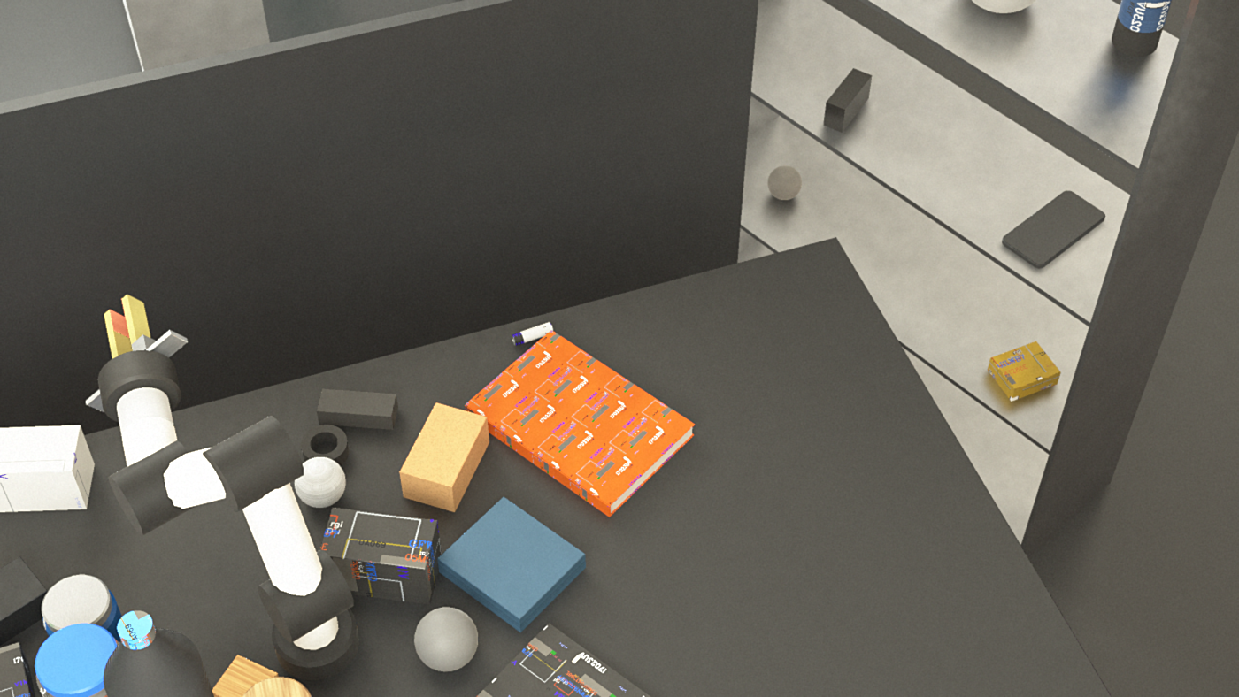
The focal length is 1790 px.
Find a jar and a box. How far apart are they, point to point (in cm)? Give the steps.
Jar: at (74, 662), depth ≈ 173.8 cm
Box: at (444, 457), depth ≈ 201.0 cm
Gap across the image ≈ 37.9 cm
Depth gap = 201.0 - 173.8 = 27.2 cm
Distance = √(gap across the image² + depth gap²) = √(37.9² + 27.2²) = 46.7 cm
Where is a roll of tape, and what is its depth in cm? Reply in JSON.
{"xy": [326, 436], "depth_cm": 207.8}
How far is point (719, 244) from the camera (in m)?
2.726
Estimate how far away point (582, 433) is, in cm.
206.8
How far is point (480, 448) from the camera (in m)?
2.057
